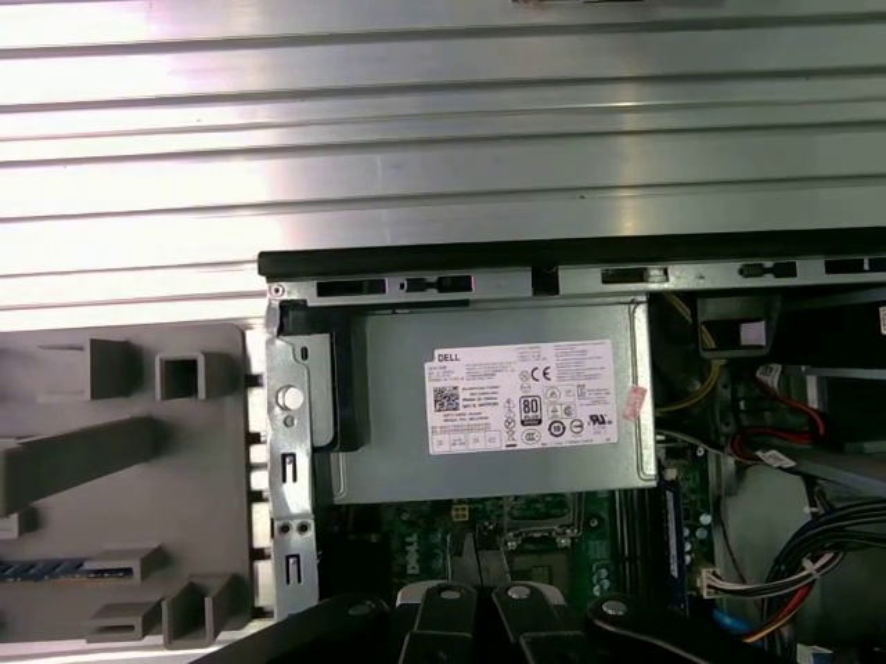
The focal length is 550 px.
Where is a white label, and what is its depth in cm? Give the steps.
Location: (533, 394)
Opposite edges: (426, 402), (614, 391)
Span in the image = sqrt((614 - 426)^2 + (402 - 391)^2) = 188 px
True span ≈ 7.7 cm
Depth = focal length * true span / span in the image = 550 * 7.7 / 188 = 22.5 cm
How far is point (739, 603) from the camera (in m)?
0.34
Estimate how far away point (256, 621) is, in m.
0.37
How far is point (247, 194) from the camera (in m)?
0.38
